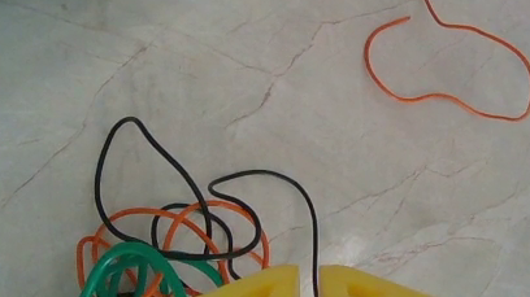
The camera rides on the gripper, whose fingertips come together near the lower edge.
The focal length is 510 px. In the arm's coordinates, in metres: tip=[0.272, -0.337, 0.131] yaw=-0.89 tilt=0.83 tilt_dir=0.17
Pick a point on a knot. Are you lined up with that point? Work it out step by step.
Knot: at (159, 267)
Going straight down, the gripper lands at: (174, 260)
Error right in the picture ≈ -0.008 m
Error up in the picture ≈ -0.002 m
Picture right, in the arm's axes = (cos(yaw), sin(yaw)) = (cos(-0.89), sin(-0.89)) = (0.629, -0.777)
Picture up, in the arm's axes = (-sin(yaw), cos(yaw)) = (0.777, 0.629)
Move = error right × picture right + error up × picture up = -0.008 × (0.629, -0.777) + (-0.002) × (0.777, 0.629) = (-0.007, 0.005) m
New position = tip + move = (0.272, -0.337) + (-0.007, 0.005) = (0.265, -0.332) m
Distance to move = √((-0.007)² + 0.005²) = 0.009 m
Lined up (within 0.02 m)? 0.009 < 0.02, so yes
